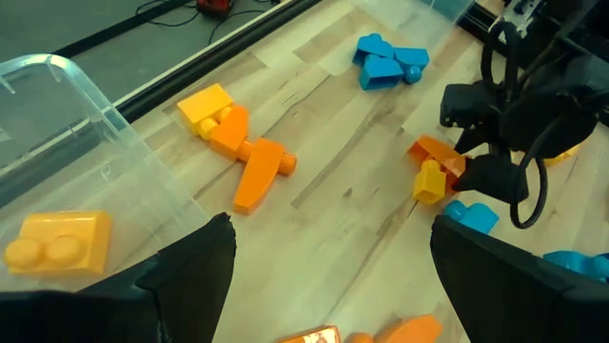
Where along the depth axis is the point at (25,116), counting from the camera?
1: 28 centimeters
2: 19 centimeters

1: 28 centimeters

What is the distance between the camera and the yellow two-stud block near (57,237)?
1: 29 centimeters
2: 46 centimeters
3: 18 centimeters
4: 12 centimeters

1: 29 centimeters

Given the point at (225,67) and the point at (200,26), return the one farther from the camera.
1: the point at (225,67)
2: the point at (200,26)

2: the point at (200,26)

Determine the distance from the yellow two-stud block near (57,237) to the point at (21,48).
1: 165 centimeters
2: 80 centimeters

1: 165 centimeters

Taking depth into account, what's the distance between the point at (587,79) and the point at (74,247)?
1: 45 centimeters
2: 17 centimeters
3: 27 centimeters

1: 45 centimeters

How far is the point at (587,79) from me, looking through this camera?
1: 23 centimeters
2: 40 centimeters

1: 23 centimeters

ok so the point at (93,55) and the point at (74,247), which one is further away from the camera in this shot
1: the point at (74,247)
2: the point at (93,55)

2: the point at (93,55)

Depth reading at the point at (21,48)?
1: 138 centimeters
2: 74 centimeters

1: 138 centimeters

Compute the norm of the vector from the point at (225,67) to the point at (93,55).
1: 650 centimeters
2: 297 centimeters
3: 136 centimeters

3: 136 centimeters

